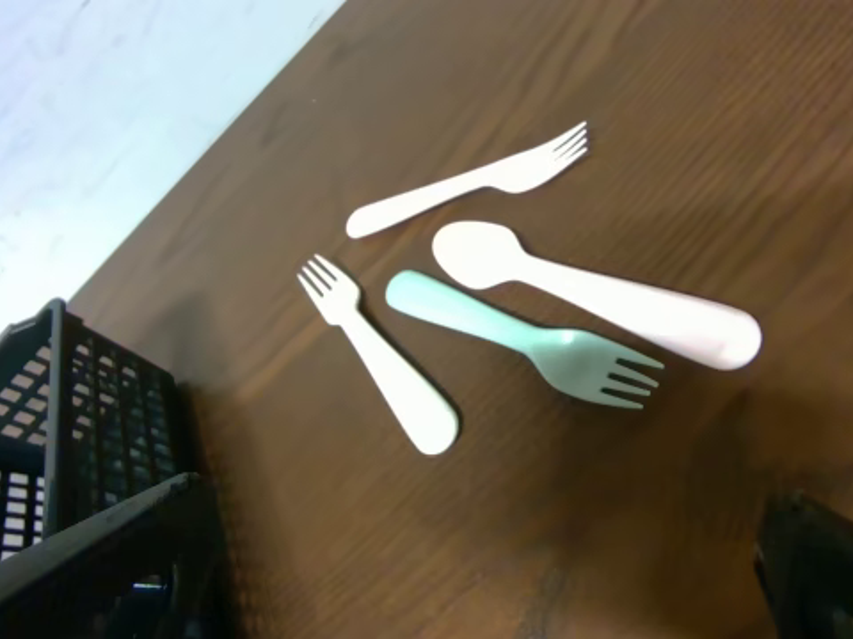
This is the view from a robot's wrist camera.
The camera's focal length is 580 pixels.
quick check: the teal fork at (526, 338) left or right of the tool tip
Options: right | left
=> right
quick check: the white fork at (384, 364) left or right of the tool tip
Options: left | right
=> left
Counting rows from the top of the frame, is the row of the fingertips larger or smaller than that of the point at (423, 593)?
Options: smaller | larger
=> smaller
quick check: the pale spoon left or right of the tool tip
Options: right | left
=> right
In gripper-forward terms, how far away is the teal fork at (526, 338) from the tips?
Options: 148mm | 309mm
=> 148mm
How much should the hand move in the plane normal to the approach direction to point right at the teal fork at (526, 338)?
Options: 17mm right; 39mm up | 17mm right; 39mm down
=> 17mm right; 39mm down
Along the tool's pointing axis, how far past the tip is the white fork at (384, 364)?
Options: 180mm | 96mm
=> 180mm
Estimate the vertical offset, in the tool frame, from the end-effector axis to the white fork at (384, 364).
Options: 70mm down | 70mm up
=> 70mm down
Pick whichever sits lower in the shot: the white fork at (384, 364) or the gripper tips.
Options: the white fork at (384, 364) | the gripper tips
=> the gripper tips
